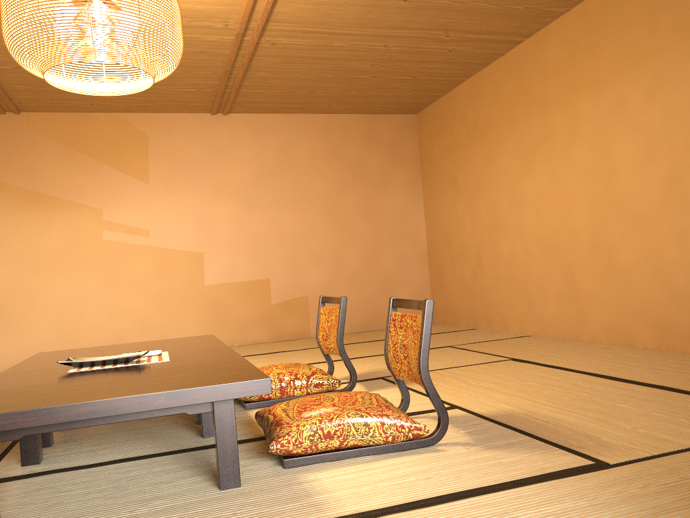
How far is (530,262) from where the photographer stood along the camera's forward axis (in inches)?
204

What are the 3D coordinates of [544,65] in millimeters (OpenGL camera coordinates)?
(1604, 1651, -4796)

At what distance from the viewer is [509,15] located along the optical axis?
449 centimetres

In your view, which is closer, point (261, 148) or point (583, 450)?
point (583, 450)

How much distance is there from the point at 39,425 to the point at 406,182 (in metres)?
5.79

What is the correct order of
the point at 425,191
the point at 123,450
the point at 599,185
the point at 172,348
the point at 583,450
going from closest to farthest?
1. the point at 583,450
2. the point at 123,450
3. the point at 172,348
4. the point at 599,185
5. the point at 425,191

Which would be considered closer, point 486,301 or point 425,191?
point 486,301

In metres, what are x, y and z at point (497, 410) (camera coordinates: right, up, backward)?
(0.69, -0.63, -2.68)

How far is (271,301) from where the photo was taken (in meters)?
6.51

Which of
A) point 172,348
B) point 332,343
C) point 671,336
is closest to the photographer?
point 172,348

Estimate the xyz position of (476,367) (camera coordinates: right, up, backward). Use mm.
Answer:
(841, -622, -3833)

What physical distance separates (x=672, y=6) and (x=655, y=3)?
0.13m

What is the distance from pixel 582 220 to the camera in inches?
178

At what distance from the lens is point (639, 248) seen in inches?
158

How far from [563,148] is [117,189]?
426cm

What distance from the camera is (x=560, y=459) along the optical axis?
1960 millimetres

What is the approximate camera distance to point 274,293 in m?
6.53

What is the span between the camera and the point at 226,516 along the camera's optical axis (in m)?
1.71

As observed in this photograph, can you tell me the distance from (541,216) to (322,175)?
265 cm

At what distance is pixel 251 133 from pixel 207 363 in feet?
15.0

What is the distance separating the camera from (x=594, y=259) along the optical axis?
4.42 metres

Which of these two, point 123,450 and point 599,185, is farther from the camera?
point 599,185

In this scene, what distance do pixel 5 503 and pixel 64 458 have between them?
0.50 m
